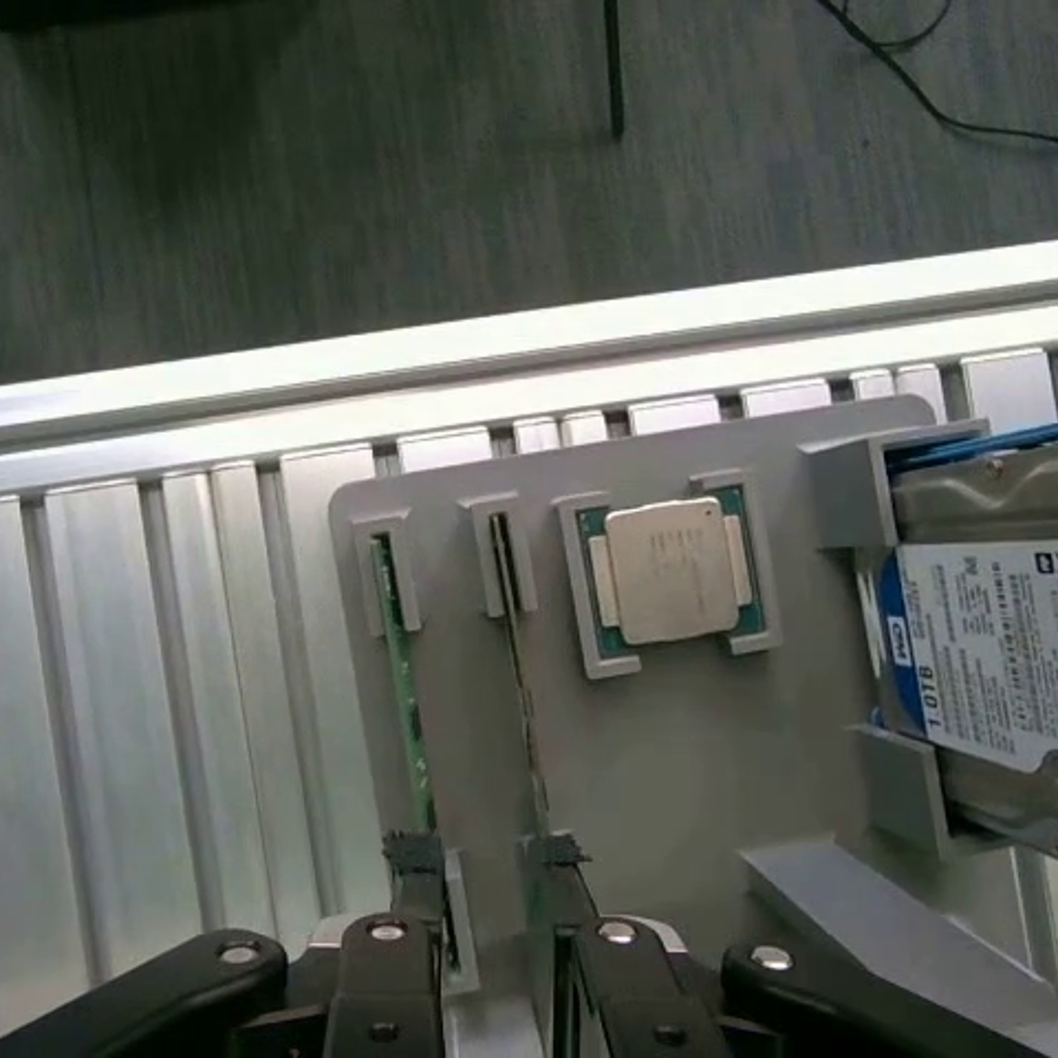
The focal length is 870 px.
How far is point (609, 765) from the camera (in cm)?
28.5
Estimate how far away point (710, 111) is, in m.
1.181
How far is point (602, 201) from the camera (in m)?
1.164
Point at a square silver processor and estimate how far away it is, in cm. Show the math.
Position in the image: (671, 560)
Endpoints: (660, 503), (683, 637)
Size in the image = sqrt((683 - 660)^2 + (637 - 503)^2) = 136 px
Physical size ≈ 4.3 cm
Depth = focal length * physical size / size in the image = 870 * 4.3 / 136 = 27.5 cm
